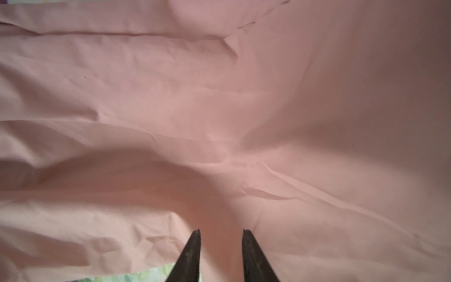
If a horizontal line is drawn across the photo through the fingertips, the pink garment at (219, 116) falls above it.
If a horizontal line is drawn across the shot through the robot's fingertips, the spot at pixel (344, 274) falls below it.
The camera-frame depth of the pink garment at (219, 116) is 16.9 centimeters.
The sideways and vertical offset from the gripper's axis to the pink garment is 0.0 centimeters to the right and 3.9 centimeters up.
